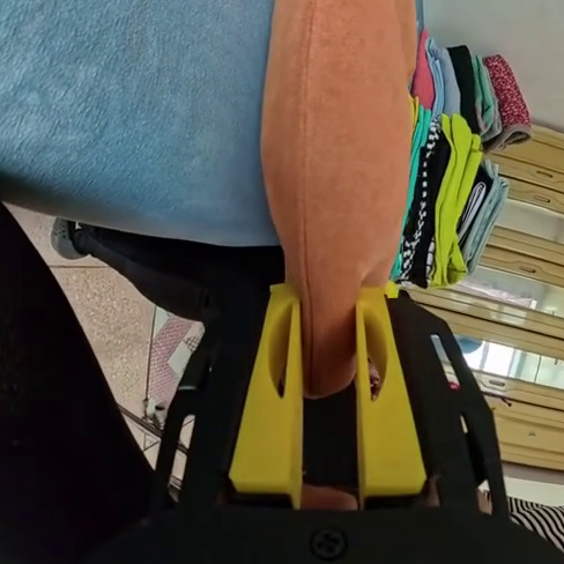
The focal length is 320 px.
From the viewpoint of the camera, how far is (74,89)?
0.125 metres

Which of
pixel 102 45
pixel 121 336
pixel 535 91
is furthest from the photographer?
pixel 535 91

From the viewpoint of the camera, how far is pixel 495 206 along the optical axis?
1.068 meters

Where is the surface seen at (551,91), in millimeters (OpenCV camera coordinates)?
(1460, -1118, 1232)

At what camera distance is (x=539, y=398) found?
5.233 ft

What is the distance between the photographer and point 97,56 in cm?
12.7

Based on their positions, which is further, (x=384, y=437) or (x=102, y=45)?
(x=102, y=45)

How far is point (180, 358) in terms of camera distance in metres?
1.314

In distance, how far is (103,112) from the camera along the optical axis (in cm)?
14.3

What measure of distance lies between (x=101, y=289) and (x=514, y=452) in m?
2.497

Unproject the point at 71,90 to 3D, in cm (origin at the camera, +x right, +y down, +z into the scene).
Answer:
(-10.4, -9.1, 12.5)

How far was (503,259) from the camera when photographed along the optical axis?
1.688 metres

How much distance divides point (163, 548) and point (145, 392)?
4.205 feet

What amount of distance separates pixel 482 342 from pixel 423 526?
7.047ft

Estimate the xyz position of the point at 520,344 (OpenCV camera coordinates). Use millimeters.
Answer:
(1496, 387, 1661)

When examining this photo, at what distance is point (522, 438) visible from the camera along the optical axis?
5.297 ft

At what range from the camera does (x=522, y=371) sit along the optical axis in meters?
1.663

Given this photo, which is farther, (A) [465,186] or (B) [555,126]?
(B) [555,126]

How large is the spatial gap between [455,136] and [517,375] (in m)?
1.766

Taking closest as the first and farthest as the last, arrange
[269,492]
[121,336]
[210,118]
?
[269,492], [210,118], [121,336]

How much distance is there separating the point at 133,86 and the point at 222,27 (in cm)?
9.1

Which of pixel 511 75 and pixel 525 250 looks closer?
pixel 511 75

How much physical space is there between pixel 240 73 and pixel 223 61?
0.021 meters
